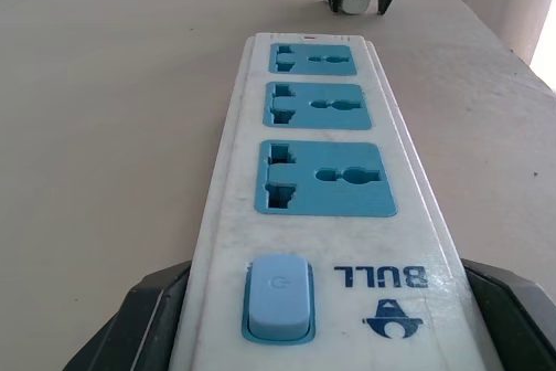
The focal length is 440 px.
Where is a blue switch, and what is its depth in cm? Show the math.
Position in the image: (277, 317)
Opposite edges: (246, 299), (312, 299)
Size in the image = 312 − 246 = 66 px
True size ≈ 1.2 cm
Depth = focal length × true size / size in the image = 440 × 1.2 / 66 = 8.0 cm
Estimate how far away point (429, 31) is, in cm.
30.1
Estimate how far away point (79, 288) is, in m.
0.128
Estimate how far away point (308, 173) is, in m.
0.112
